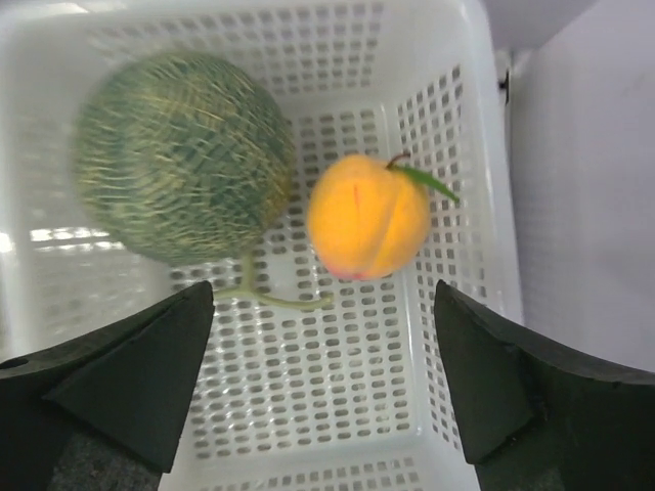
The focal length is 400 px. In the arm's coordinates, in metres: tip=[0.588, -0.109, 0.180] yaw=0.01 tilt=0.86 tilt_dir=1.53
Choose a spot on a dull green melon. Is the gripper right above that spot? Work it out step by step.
Dull green melon: pixel (182, 159)
Spot straight below the gripper: (318, 263)
Gap right in the image ~ -0.063 m
Gap up in the image ~ 0.058 m
Image right, in the arm's axes = (cos(yaw), sin(yaw)) = (cos(0.01), sin(0.01)) = (1.000, 0.010)
Image up, in the arm's axes = (-sin(yaw), cos(yaw)) = (-0.010, 1.000)
Move = gap right * image right + gap up * image up = -0.063 * (1.000, 0.010) + 0.058 * (-0.010, 1.000) = (-0.064, 0.057) m
New position = tip + move = (0.588, -0.109) + (-0.064, 0.057) = (0.524, -0.052) m
Distance to move = sqrt((-0.064)**2 + 0.057**2) = 0.086 m
Lined up (within 0.02 m)? 0.086 >= 0.02, so no
